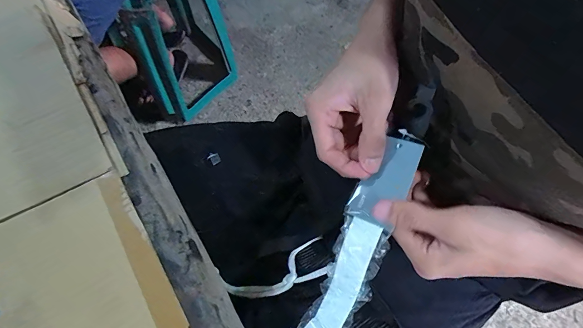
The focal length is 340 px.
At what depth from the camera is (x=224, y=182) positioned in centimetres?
44.9

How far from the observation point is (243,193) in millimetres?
443

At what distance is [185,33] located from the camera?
138.8cm

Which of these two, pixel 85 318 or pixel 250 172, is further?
pixel 250 172

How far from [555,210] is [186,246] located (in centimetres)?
31.5

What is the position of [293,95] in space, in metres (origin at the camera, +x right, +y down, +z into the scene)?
(0.008, -0.278, 1.372)

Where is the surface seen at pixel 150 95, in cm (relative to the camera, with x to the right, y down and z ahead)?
(-50.7, -24.8, 121.3)

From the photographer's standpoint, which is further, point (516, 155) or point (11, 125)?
point (11, 125)

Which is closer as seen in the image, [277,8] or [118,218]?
[118,218]

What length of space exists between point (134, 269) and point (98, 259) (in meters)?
0.04

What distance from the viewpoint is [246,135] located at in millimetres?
474

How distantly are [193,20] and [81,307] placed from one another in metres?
1.35

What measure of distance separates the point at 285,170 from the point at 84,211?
227 mm

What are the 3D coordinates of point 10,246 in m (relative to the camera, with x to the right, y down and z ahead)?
(-0.272, 0.080, 0.327)

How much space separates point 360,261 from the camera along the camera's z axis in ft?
0.90

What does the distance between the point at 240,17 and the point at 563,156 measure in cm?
158.2

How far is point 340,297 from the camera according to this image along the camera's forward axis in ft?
0.93

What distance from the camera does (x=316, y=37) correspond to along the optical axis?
1.49 m

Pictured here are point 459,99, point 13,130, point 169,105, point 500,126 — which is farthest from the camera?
point 169,105

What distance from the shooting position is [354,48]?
0.922 ft

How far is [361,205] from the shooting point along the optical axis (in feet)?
0.91

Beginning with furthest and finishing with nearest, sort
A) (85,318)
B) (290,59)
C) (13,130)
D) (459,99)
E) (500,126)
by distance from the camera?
(290,59)
(13,130)
(85,318)
(459,99)
(500,126)

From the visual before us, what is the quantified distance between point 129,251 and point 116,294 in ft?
0.14
